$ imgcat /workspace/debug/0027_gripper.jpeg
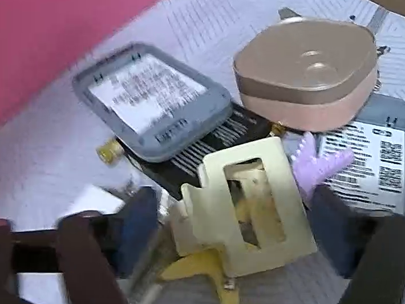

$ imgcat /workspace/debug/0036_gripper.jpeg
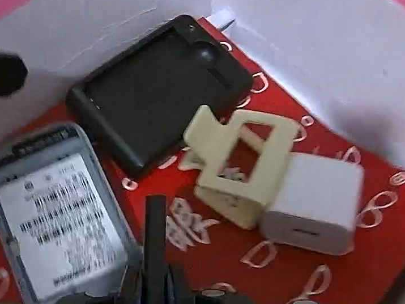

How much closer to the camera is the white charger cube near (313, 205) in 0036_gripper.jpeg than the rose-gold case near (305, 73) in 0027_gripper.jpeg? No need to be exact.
30 mm

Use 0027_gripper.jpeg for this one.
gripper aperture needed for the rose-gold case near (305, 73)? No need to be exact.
roughly 79 mm

